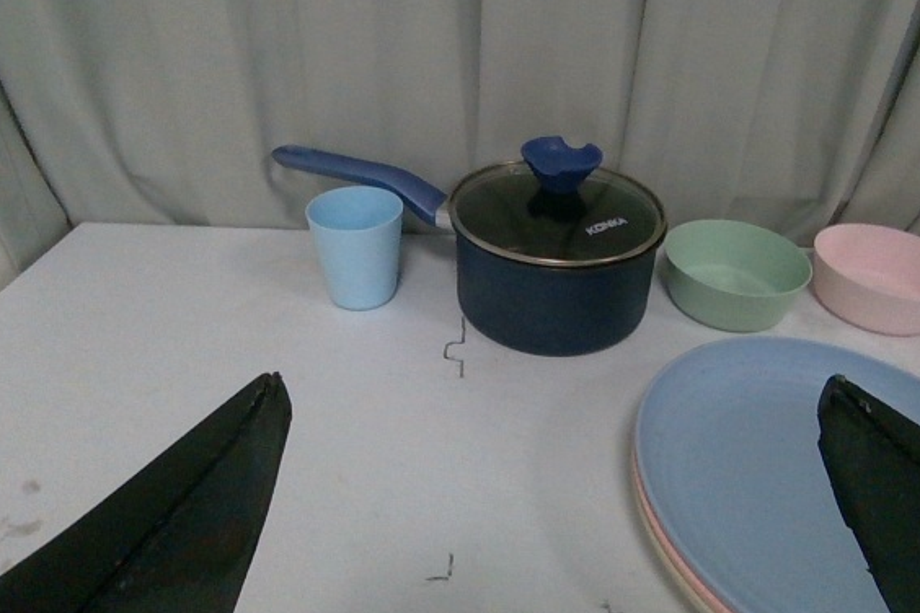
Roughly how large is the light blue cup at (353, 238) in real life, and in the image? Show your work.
True size ≈ 10.2 cm
Endpoints: (353, 186), (353, 308)
Size in the image = 308 − 186 = 122 px
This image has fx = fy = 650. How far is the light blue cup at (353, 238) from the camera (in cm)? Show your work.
Distance from the camera = focal length × true size ÷ size in the image = 650 × 10.2 ÷ 122 = 54.3 cm
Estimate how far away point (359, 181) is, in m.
0.557
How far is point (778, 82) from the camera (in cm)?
54.0
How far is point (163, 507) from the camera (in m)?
0.070
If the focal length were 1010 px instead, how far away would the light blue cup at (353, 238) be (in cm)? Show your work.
Distance from the camera = focal length × true size ÷ size in the image = 1010 × 10.2 ÷ 122 = 84.4 cm
